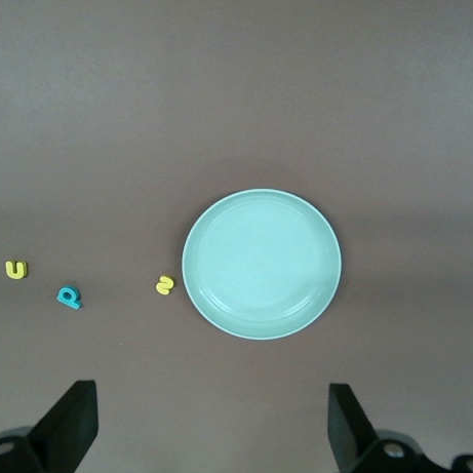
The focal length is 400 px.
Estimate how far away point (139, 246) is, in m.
0.52
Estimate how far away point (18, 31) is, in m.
0.45
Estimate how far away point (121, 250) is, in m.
0.52
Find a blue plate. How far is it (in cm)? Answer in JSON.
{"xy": [262, 251], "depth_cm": 51.2}
